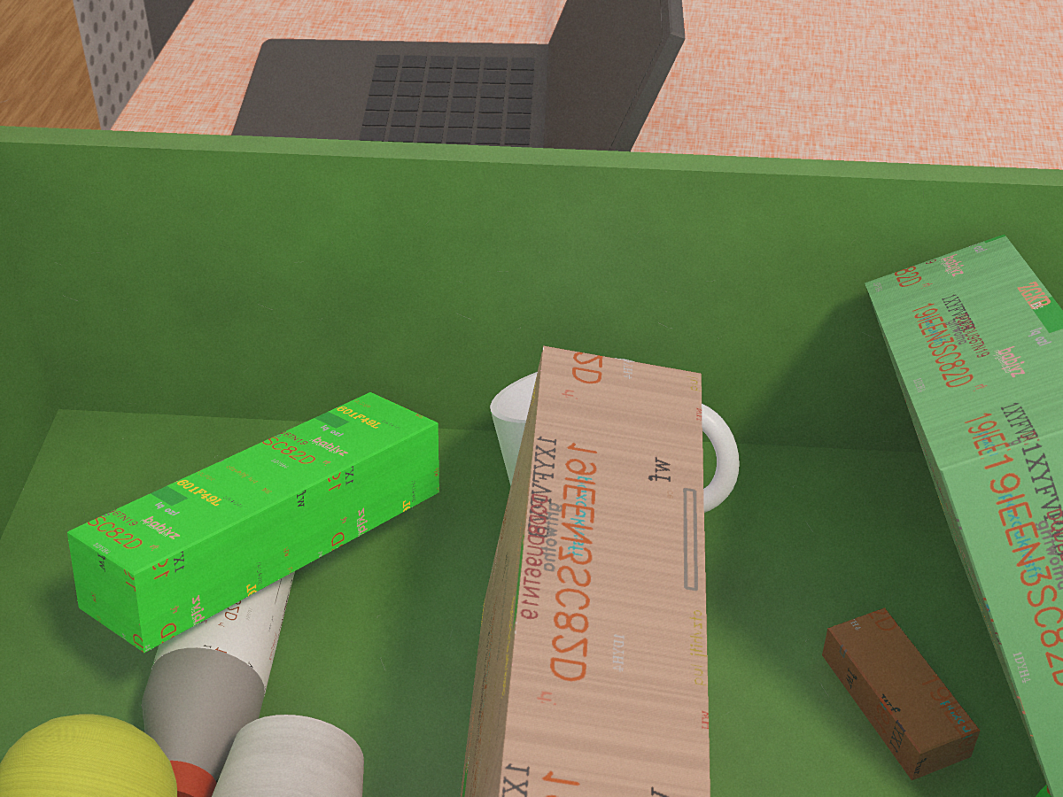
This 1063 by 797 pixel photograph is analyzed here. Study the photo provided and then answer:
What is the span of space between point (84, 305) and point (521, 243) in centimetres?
22.5

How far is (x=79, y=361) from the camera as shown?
0.776 meters

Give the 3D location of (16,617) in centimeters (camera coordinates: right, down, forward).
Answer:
(-23.8, 10.1, 69.5)

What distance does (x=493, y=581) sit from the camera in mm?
639

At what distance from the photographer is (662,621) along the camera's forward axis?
1.610ft

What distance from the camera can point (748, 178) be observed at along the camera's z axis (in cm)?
67.3

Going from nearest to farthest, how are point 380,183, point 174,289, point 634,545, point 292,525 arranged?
point 634,545
point 292,525
point 380,183
point 174,289

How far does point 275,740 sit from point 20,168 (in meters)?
0.303

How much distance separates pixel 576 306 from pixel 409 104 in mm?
336

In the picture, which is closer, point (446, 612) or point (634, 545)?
point (634, 545)

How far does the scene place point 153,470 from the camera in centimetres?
76.6

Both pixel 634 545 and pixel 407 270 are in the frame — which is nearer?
pixel 634 545

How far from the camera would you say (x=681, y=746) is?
1.497 ft

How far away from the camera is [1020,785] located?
630mm

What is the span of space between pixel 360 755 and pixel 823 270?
1.010ft

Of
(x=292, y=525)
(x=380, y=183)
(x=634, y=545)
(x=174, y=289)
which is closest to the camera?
(x=634, y=545)

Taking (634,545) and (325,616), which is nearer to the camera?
(634,545)

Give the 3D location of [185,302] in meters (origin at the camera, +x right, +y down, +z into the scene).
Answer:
(-0.171, -0.048, 0.744)

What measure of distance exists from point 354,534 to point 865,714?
0.777ft

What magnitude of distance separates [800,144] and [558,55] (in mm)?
173

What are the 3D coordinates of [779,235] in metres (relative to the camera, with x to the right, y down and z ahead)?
(0.114, -0.075, 0.692)

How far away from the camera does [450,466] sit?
2.525ft

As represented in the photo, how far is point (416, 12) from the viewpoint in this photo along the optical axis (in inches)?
44.58
